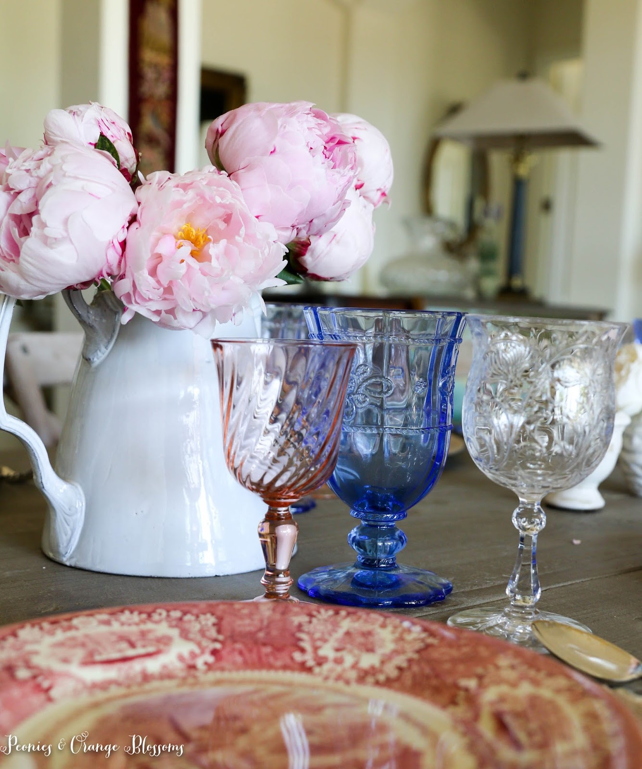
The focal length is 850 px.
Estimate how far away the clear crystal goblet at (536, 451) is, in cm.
54.2
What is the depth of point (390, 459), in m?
0.583
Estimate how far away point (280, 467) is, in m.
0.489
